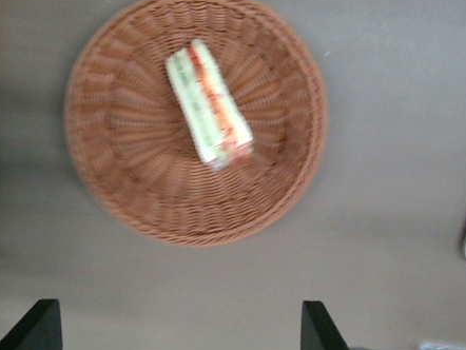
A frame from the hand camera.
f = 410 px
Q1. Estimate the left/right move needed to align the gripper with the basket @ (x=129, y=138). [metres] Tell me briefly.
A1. The lateral move that lines the hand up with the basket @ (x=129, y=138) is 0.092 metres left.

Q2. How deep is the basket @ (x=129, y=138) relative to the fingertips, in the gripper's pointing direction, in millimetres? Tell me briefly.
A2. Along the gripper's pointing direction, the basket @ (x=129, y=138) lies ahead of the fingertips by 356 millimetres.

